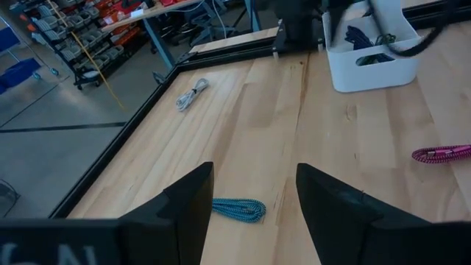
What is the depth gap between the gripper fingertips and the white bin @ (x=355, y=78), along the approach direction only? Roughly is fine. 12 in.
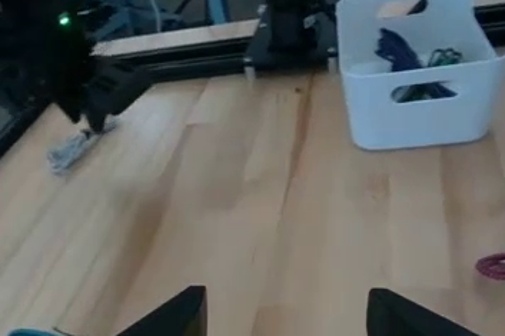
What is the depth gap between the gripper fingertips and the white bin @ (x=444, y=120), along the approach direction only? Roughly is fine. 13 in.
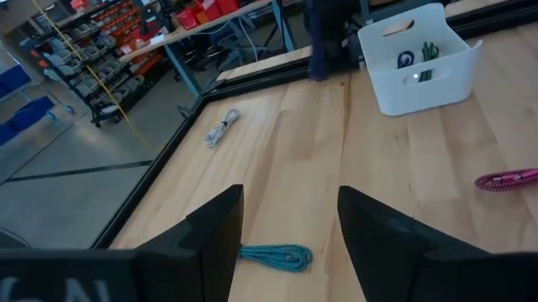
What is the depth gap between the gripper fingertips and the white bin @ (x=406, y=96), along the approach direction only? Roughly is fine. 12 in.
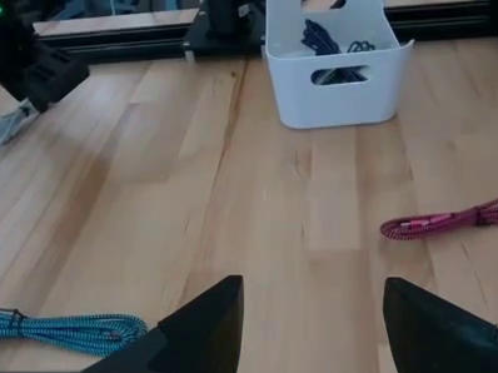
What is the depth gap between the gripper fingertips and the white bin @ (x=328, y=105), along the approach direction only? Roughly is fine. 13 in.
